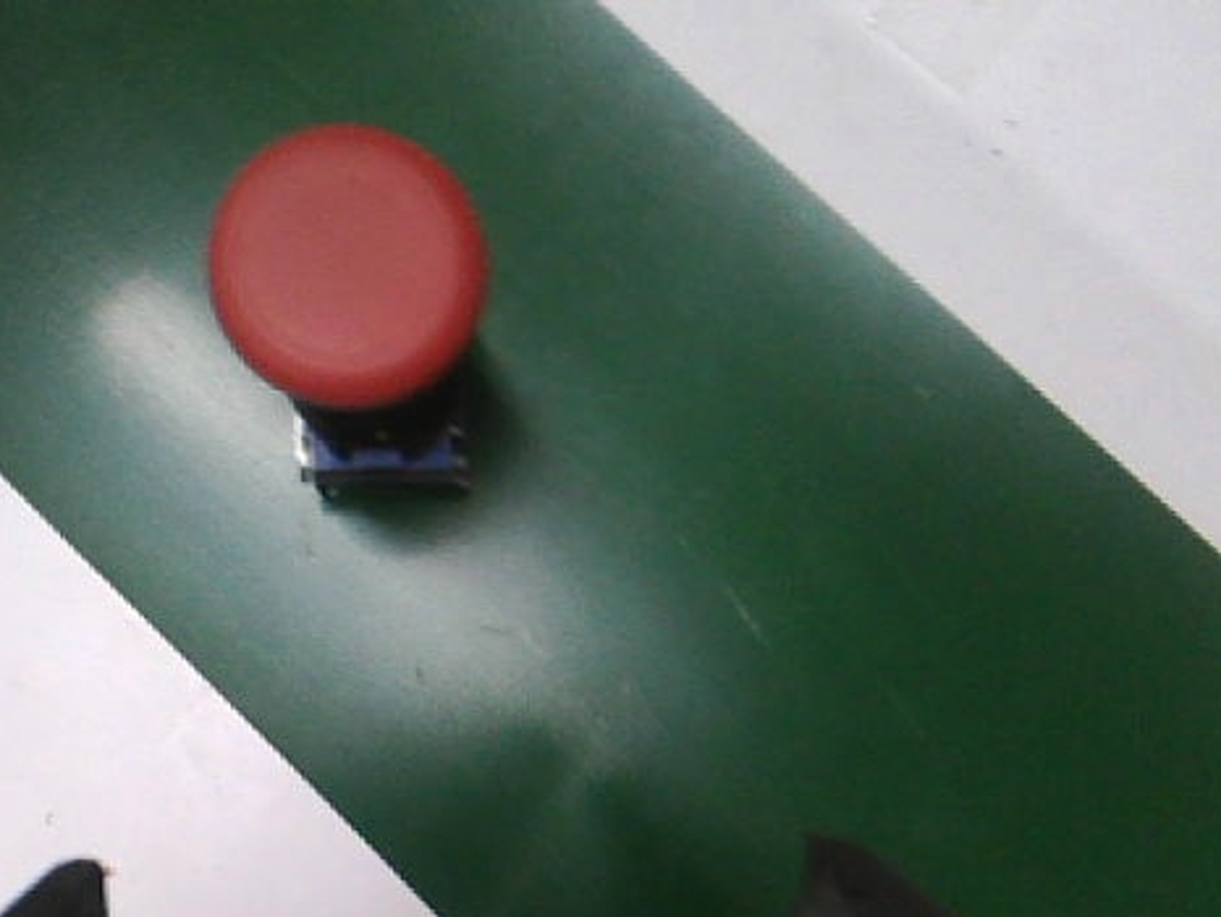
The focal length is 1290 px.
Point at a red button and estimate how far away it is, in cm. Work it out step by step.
Position in the image: (344, 250)
Edges: (348, 124), (348, 407)
Size in pixels = 407 - 124 = 283 px
Actual size: about 3.9 cm
Distance from the camera = focal length * actual size / size in pixels = 1290 * 3.9 / 283 = 17.8 cm
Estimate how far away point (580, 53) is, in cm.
25.3
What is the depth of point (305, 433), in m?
0.234
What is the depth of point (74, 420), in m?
0.246
